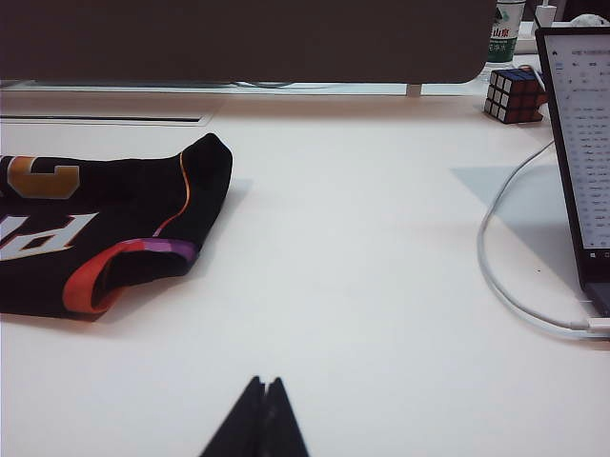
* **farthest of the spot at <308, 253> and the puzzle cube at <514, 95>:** The puzzle cube at <514, 95>
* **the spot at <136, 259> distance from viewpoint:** 32 centimeters
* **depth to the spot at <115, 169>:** 41 centimeters
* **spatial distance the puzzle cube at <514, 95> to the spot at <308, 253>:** 45 centimeters
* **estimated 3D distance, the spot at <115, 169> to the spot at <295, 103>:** 37 centimeters
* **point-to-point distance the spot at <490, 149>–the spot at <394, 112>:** 17 centimeters
